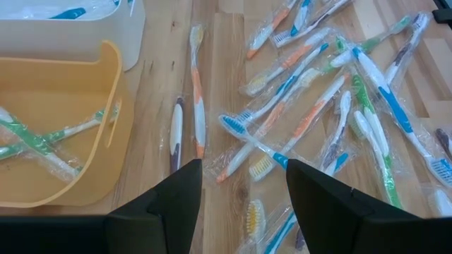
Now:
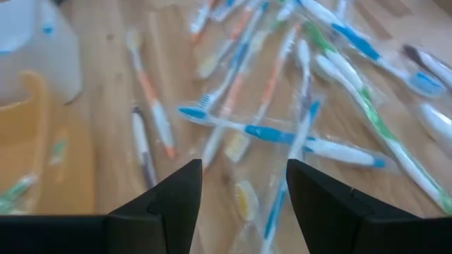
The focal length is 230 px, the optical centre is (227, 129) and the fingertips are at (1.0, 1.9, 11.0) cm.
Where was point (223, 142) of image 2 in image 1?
[249, 158]
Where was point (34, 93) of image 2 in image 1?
[102, 58]
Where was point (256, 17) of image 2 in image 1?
[312, 55]
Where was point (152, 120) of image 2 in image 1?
[192, 116]
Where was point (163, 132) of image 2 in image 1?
[198, 130]
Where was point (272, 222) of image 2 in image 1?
[273, 247]
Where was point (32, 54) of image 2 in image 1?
[112, 26]
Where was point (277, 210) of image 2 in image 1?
[281, 238]
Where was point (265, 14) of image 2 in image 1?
[321, 55]
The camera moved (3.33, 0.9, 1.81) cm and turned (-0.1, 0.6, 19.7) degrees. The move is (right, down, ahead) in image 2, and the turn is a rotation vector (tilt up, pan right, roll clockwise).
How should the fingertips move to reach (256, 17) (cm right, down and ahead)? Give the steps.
Same point in image 1: (312, 55)
Lens distortion: small
Corrected for the turn = (312, 55) rotated by (0.1, -0.6, -19.7) degrees = (280, 31)
Shift in x = 280 - 256 = 24 px
Pixels from centre = 280 - 227 = 53 px
Depth = (focal length * move right - pixels from centre * move ahead) / shift = (230 * 3.33 - 53 * 1.81) / 24 = (765.9 - 95.93) / 24 = 669.97 / 24 = 27.9 cm
Right of the camera = (x - centre x) * depth / focal length = (256 - 227) * 27.9 / 230 = 3.5 cm
Down from the camera = (y - centre y) * depth / focal length = (17 - 129) * 27.9 / 230 = -13.6 cm
From the fingertips = (right, down, depth) - fingertips = (3.5, -13.6, 27.9) - (1.0, 1.9, 11.0) = (2.5, -15.5, 16.9) cm
Is that point where the fingertips would close? no
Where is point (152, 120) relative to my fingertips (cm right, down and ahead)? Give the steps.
Same point in image 1: (192, 116)
Lens distortion: small
Corrected for the turn = (192, 116) rotated by (0.1, -0.6, -19.7) degrees = (187, 129)
Shift in x = 187 - 152 = 35 px
Pixels from centre = 187 - 227 = -40 px
Depth = (focal length * move right - pixels from centre * move ahead) / shift = (230 * 3.33 - (-40) * 1.81) / 35 = (765.9 - (-72.4)) / 35 = 838.3 / 35 = 24.0 cm
Right of the camera = (x - centre x) * depth / focal length = (152 - 227) * 24.0 / 230 = -7.8 cm
Down from the camera = (y - centre y) * depth / focal length = (120 - 129) * 24.0 / 230 = -0.9 cm
From the fingertips = (right, down, depth) - fingertips = (-7.8, -0.9, 24.0) - (1.0, 1.9, 11.0) = (-8.8, -2.8, 13.0) cm
Is that point where the fingertips would close? no
